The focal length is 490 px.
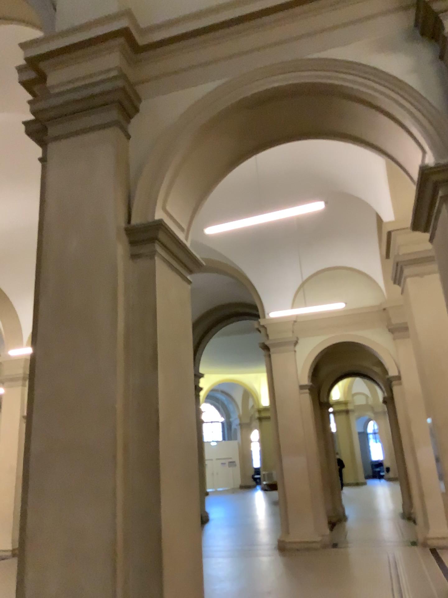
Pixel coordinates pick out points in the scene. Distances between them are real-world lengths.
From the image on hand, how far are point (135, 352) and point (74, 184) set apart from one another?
4.04 feet

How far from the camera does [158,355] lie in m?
3.06

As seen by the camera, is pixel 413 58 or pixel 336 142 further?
pixel 336 142

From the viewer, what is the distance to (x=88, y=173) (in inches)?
130

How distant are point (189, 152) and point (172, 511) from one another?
2367 mm

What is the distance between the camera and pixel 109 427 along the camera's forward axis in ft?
8.99

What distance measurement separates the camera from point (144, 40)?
11.6 feet

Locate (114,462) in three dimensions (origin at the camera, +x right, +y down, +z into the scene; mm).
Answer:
(-594, 928, 2672)

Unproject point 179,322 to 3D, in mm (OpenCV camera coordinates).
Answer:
(-291, 200, 3285)

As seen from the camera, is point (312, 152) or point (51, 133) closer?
point (51, 133)

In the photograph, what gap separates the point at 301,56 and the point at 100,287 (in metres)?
2.06

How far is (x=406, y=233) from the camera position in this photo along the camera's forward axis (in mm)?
3457

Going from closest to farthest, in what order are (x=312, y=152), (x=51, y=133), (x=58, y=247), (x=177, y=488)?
(x=177, y=488)
(x=58, y=247)
(x=51, y=133)
(x=312, y=152)

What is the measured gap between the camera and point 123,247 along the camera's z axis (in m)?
3.20

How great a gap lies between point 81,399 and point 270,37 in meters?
2.72

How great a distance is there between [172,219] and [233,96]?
941 millimetres

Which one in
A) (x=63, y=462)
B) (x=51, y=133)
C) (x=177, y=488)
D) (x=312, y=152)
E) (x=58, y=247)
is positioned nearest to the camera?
(x=63, y=462)

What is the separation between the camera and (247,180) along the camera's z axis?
4.09 meters

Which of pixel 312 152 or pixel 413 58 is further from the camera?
pixel 312 152

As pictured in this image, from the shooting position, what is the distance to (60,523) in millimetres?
2629

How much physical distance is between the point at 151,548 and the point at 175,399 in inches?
32.6

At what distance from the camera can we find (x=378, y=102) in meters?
3.05

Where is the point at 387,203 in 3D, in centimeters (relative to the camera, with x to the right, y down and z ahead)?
(116, -63, 344)
